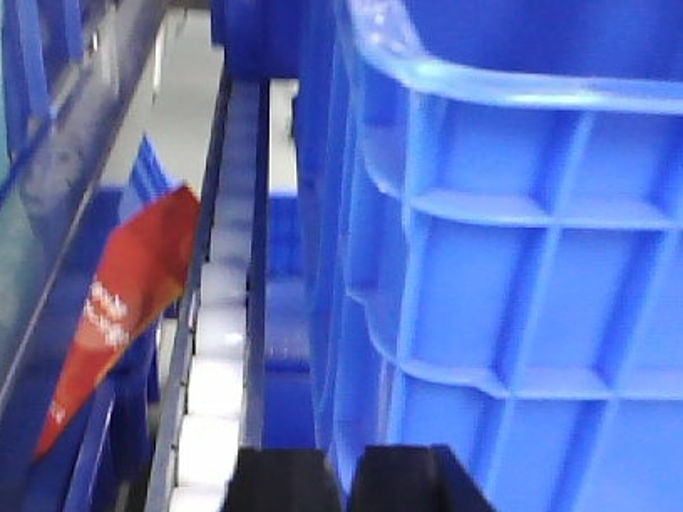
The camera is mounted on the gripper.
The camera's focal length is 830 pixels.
less depth (the point at (236, 57) vs the ribbed royal-blue crate at (590, 276)): ribbed royal-blue crate at (590, 276)
which nearer the point at (96, 215) vs the point at (412, 375): point at (412, 375)
distance from camera to the point at (267, 230) (millimeters): 469
d(the point at (412, 375), the ribbed royal-blue crate at (590, 276)) (millimeters): 50
depth at the point at (395, 19) (millimeters): 191
the point at (318, 464) z distance from camera (millimeters): 102
depth at the point at (564, 290) (millimeters): 200
